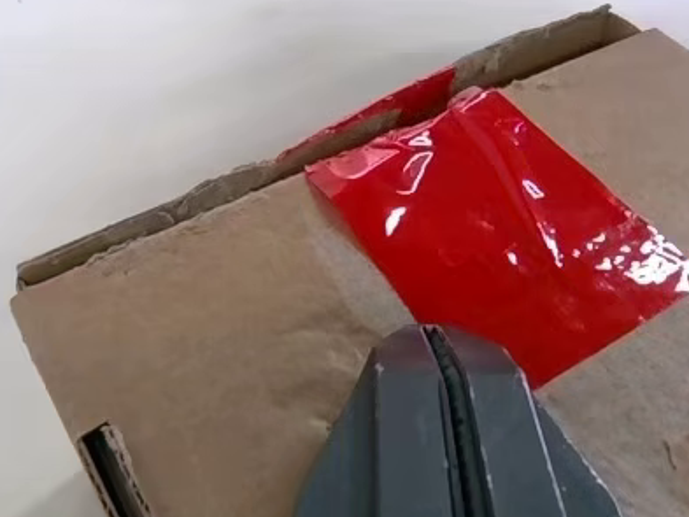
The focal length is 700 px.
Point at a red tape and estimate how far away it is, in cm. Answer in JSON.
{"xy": [500, 242], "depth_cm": 11.8}
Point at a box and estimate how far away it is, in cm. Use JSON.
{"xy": [200, 332], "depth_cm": 10.5}
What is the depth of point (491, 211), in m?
0.122
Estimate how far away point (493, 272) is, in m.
0.115
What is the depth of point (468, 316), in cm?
11.0
